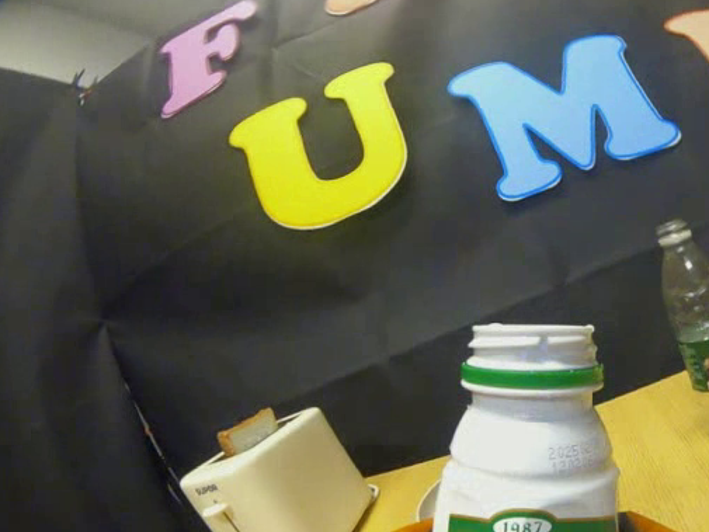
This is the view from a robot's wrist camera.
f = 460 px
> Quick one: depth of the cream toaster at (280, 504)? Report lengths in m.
0.391
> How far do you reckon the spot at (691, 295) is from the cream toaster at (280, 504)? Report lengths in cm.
43.3
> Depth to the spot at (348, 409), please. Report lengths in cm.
74.4
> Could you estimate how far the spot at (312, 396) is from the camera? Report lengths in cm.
76.6
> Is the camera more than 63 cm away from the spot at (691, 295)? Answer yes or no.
no
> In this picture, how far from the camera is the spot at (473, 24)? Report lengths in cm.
74.0
